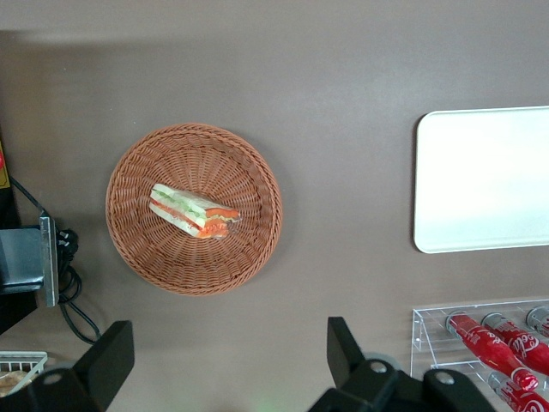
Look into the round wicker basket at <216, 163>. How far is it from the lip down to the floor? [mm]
45 millimetres.

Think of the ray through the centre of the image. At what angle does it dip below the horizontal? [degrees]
81°.

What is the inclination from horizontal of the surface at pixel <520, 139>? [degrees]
0°.

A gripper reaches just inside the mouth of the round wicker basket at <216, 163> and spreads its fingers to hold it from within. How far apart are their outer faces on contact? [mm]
271 millimetres.

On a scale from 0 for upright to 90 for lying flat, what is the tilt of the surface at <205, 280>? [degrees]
38°.

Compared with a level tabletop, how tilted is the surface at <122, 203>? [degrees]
52°.

